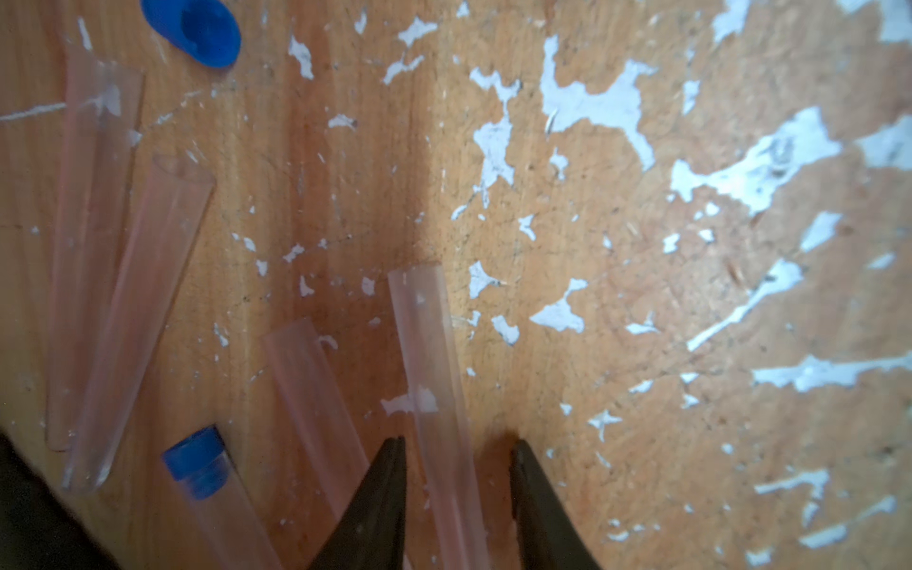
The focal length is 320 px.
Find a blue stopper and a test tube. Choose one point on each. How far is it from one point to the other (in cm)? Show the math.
Blue stopper: at (197, 24), depth ≈ 8.7 cm
Test tube: at (416, 286), depth ≈ 9.6 cm
Gap across the image ≈ 8.9 cm
Depth gap = 9.6 - 8.7 = 0.9 cm
Distance = √(gap across the image² + depth gap²) = √(8.9² + 0.9²) = 8.9 cm
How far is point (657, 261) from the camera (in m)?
0.080
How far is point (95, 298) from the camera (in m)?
0.127
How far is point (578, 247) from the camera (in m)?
0.084
